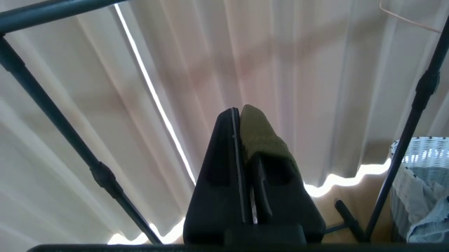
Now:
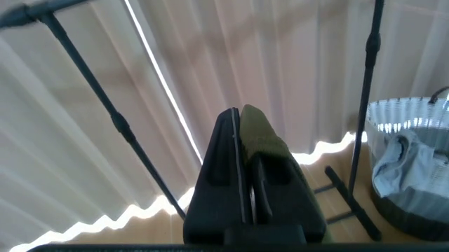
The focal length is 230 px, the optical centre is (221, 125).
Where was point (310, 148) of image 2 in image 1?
[320, 180]
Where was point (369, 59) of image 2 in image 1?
[419, 101]
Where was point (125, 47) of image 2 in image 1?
[116, 67]
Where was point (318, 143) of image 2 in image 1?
[329, 175]
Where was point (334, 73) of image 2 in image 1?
[354, 102]
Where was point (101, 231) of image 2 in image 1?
out of view
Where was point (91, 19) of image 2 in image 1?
[75, 33]
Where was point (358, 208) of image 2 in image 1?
out of view
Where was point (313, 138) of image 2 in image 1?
[324, 170]
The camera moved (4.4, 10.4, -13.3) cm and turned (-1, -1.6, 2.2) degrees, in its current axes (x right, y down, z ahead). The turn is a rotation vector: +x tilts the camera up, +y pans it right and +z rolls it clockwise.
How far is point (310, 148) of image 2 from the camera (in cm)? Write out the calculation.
Match in image 1: (320, 180)
Lens distortion: small
Without the rotation = (320, 180) rotated by (1, 1.6, -2.2) degrees = (329, 172)
Parallax in y = 172 - 148 = 24 px
Pixels from centre = 172 - 125 = 47 px
Depth = (focal length * move down - pixels from centre * move ahead) / parallax = (230 * 10.4 - 47 * (-13.3)) / 24 = (2392 - (-625.1)) / 24 = 3017.1 / 24 = 125.7 cm
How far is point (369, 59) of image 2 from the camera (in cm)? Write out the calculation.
Match in image 1: (419, 101)
Lens distortion: small
Without the rotation = (419, 101) rotated by (1, 1.6, -2.2) degrees = (430, 88)
Parallax in x = 430 - 369 = 61 px
Pixels from centre = 430 - 221 = 209 px
Depth = (focal length * move right - pixels from centre * move ahead) / parallax = (230 * 4.4 - 209 * (-13.3)) / 61 = (1012 - (-2779.7)) / 61 = 3791.7 / 61 = 62.2 cm
